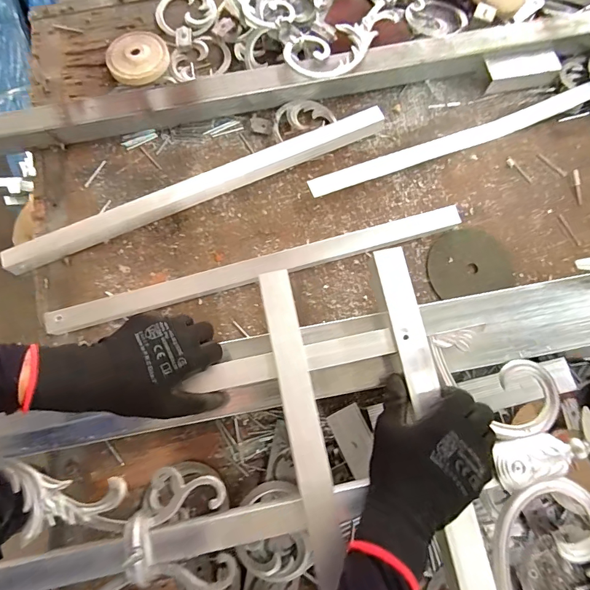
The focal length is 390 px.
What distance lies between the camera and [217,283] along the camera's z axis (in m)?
0.502

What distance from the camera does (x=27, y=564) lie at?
0.352m

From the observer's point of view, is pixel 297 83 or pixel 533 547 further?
pixel 297 83

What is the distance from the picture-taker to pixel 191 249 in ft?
1.787

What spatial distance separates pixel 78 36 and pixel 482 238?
0.712 meters

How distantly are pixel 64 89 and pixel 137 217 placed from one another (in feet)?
0.929

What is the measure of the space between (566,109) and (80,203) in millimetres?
739

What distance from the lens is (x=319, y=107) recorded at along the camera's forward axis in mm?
600

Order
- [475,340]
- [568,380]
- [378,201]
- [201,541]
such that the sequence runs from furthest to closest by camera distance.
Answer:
[378,201] > [568,380] > [475,340] > [201,541]

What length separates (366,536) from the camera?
12.15 inches

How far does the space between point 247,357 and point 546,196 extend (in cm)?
48.3

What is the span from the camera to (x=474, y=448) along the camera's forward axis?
336 mm

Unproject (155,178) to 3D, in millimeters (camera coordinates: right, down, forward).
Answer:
(-206, -171, 578)

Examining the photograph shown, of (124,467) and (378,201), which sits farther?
(378,201)

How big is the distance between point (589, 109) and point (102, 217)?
0.735 m

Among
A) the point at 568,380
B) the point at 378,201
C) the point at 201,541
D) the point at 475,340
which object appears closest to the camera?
the point at 201,541

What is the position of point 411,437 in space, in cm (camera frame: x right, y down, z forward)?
(10.1, 12.4, 34.2)

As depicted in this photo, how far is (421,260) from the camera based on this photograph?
0.540 metres

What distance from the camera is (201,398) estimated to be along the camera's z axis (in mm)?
380

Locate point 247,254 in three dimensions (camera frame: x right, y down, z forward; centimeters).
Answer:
(-6.4, -5.5, 53.9)

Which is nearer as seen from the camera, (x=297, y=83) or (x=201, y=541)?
(x=201, y=541)

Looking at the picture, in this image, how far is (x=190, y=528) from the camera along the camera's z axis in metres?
0.356

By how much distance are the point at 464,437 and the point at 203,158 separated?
1.639 feet
